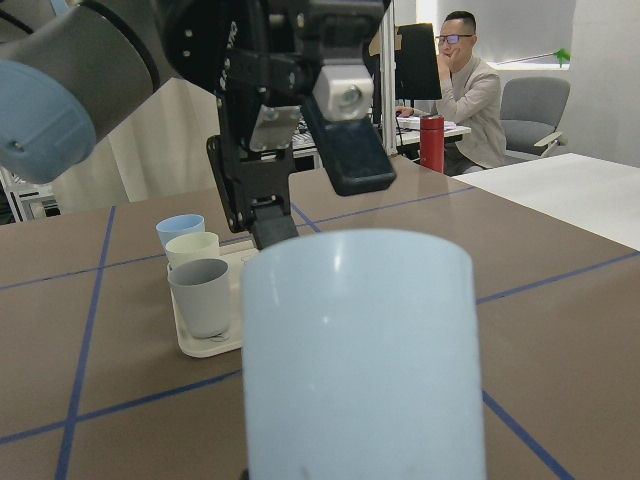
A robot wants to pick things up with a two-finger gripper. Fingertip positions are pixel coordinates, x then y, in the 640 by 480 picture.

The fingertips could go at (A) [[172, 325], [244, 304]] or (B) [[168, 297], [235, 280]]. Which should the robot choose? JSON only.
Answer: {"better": "B", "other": "misses"}

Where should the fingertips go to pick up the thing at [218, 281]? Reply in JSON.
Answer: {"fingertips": [[166, 301], [238, 284]]}

